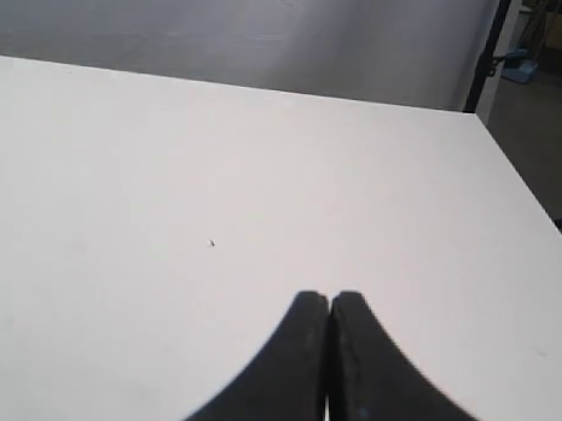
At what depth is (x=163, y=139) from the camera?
1.804 feet

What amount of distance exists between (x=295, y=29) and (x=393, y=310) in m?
0.795

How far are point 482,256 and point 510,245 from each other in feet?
0.117

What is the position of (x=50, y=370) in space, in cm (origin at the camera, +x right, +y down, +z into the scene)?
(-12.1, 8.4, 32.7)

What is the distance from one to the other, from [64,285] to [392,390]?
337 millimetres

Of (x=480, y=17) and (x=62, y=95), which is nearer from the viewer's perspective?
(x=62, y=95)

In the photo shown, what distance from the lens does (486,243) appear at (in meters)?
0.483

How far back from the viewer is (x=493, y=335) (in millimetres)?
393

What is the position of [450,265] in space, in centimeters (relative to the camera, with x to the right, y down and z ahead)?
(13.0, 4.3, 45.0)

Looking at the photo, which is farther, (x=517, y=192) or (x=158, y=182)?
(x=517, y=192)

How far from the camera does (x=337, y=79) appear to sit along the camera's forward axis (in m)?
1.142

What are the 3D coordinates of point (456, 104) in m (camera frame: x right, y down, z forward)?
(0.358, -0.218, 1.195)

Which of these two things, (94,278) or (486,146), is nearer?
(94,278)

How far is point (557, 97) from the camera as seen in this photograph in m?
3.132

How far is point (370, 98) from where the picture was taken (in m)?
1.170

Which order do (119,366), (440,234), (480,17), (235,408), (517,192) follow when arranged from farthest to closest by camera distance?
(480,17), (517,192), (440,234), (119,366), (235,408)

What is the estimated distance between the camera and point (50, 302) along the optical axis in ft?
1.207

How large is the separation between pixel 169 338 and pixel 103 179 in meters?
0.178

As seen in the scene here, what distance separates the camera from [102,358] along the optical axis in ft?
1.110

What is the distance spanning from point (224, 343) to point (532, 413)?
0.185 m

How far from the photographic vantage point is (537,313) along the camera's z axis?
1.372 feet

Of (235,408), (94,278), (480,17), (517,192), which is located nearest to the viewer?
(235,408)

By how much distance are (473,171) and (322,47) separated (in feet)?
1.962
